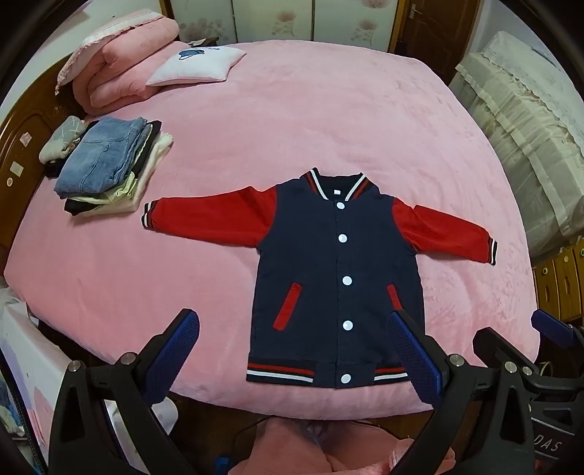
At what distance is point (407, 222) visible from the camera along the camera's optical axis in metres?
0.425

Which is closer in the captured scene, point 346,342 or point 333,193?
point 346,342

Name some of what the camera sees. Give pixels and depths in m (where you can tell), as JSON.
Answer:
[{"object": "small white pillow", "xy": [197, 65], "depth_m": 0.680}, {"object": "folded pink quilt", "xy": [117, 62]}, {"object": "pink bed", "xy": [328, 121], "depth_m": 0.565}]

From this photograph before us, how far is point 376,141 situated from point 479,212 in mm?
343

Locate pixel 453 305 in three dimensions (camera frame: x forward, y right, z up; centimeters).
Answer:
(35.8, 32.3, -11.4)

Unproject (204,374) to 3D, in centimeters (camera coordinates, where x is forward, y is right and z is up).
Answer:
(32.6, -15.0, -21.6)

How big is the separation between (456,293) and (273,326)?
14.48 inches

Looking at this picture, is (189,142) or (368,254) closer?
(368,254)

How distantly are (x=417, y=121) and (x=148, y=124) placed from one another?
83.9 centimetres

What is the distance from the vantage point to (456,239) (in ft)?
1.325

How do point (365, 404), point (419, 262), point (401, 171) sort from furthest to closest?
point (401, 171)
point (419, 262)
point (365, 404)

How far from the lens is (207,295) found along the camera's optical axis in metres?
0.378

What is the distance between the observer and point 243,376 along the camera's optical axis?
0.326 m

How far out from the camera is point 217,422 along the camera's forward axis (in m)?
0.730

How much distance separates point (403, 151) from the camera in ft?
1.698

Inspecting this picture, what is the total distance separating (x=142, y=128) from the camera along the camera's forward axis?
45.5 centimetres

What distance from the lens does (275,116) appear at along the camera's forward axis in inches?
22.77

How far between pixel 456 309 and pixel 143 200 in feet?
2.462
